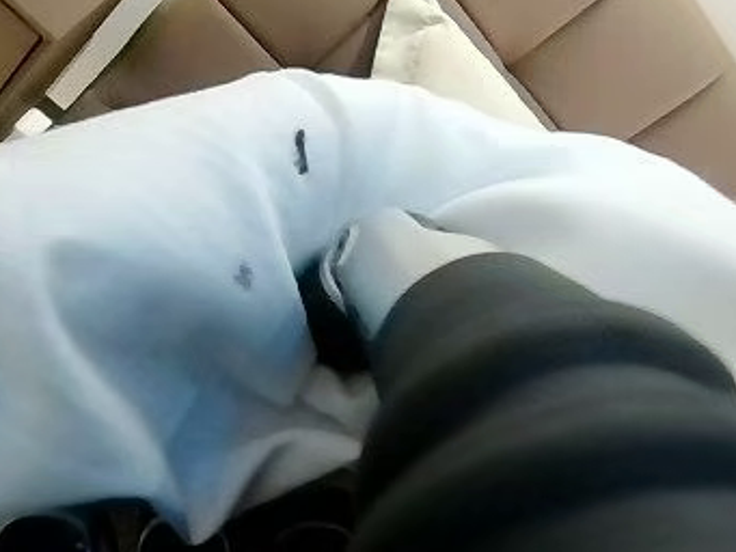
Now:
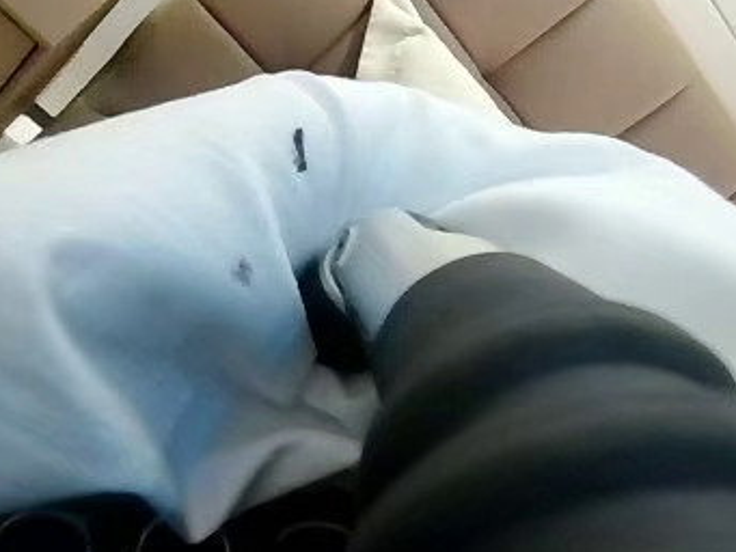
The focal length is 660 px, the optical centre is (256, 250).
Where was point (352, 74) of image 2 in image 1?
[367, 66]
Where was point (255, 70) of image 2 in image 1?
[264, 63]
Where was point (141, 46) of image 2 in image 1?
[152, 38]
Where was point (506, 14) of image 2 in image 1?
[529, 1]
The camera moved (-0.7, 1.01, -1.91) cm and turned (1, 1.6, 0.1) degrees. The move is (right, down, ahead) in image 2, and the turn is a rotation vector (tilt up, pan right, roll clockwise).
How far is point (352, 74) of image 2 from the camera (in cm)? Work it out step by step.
In image 1: (367, 66)
Lens distortion: small
Corrected for the turn = (367, 66) rotated by (-1, -1.6, -0.1) degrees = (347, 79)
Disparity in x = 347 - 352 = -5 px, too small to triangulate
Estimated depth ≈ 83.6 cm
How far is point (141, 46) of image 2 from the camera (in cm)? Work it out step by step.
In image 1: (152, 38)
Lens distortion: small
Corrected for the turn = (152, 38) rotated by (-1, -1.6, -0.1) degrees = (133, 50)
Disparity in x = 133 - 141 = -8 px, too small to triangulate
Estimated depth ≈ 81.6 cm
